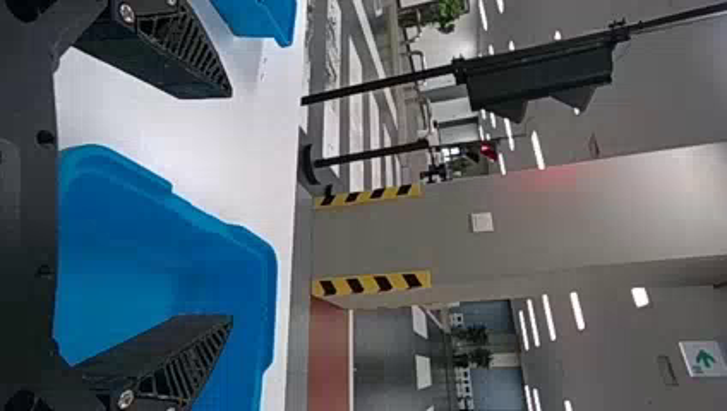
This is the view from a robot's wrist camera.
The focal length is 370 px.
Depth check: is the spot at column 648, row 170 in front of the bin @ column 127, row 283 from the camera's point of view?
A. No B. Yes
A
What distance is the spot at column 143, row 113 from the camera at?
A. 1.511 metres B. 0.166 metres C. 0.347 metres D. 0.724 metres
C
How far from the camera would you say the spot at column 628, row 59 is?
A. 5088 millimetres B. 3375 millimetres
B
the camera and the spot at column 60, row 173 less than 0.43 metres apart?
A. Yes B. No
A
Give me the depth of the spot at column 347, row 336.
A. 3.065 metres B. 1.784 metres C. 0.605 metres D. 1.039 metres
A
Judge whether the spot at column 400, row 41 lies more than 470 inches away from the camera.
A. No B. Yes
A
